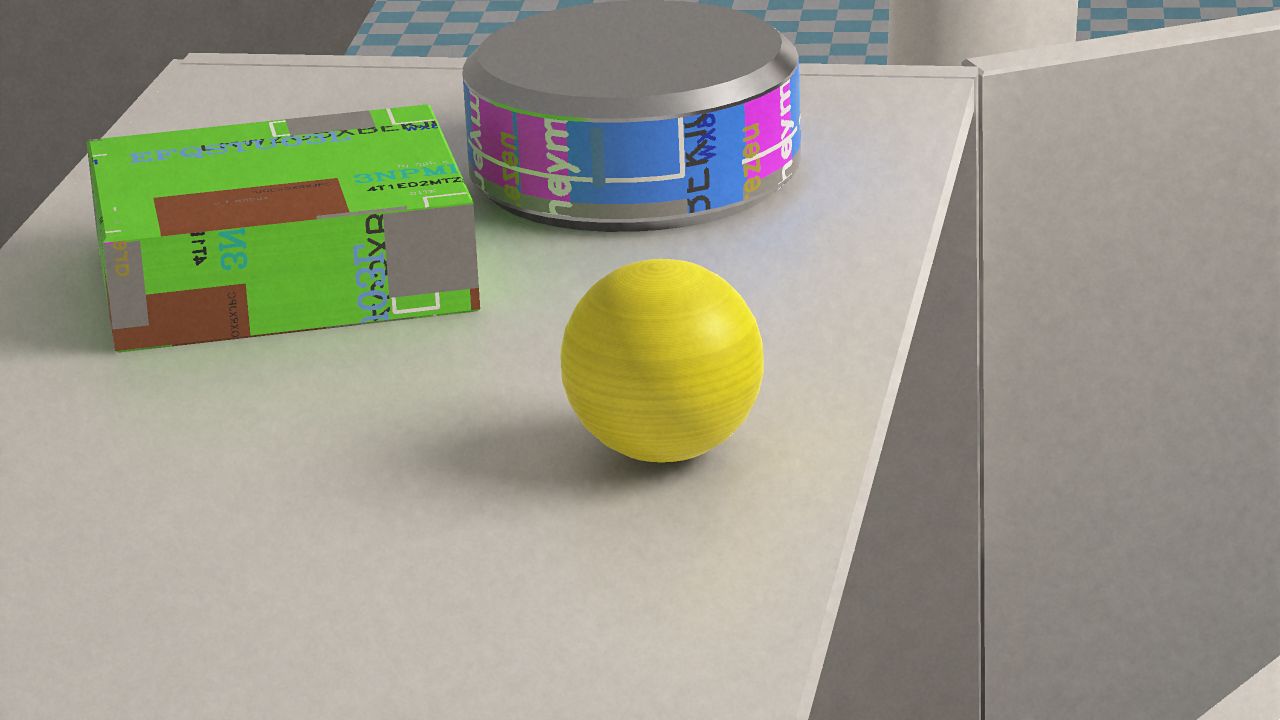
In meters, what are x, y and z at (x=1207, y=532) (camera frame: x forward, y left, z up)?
(1.055, -0.169, -0.051)

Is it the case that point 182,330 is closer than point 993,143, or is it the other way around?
point 182,330

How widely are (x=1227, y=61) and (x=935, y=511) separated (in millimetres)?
153

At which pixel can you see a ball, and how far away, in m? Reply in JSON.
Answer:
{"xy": [662, 360], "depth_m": 0.725}

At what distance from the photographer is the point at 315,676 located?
67.0cm

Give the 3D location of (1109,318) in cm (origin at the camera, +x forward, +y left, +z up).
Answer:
(101.6, -13.4, 1.2)

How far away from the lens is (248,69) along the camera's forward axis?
100.2 centimetres

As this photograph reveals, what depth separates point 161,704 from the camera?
66.3 cm

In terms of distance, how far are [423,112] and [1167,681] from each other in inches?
12.93

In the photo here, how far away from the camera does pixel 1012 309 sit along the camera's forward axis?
1.004 m

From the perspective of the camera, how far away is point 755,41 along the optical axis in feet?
2.938

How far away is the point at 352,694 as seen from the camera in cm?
66.3

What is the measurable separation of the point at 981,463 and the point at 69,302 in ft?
0.969

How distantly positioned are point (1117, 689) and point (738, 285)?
0.922 ft

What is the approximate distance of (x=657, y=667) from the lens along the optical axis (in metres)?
0.668

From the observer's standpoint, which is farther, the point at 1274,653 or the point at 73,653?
the point at 1274,653

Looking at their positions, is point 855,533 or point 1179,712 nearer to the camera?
point 855,533

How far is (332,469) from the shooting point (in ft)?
2.476
